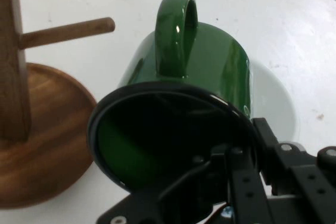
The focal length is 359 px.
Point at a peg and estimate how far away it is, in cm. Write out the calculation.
Location: (66, 33)
Edges: (19, 42), (114, 23)
Size in pixels = sqrt((114 - 19)**2 + (42 - 23)**2) = 97 px
Physical size ~ 6.2 cm
Distance = focal length * physical size / size in pixels = 359 * 6.2 / 97 = 22.9 cm
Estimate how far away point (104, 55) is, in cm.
42.2
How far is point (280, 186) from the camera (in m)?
0.14
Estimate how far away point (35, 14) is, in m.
0.42
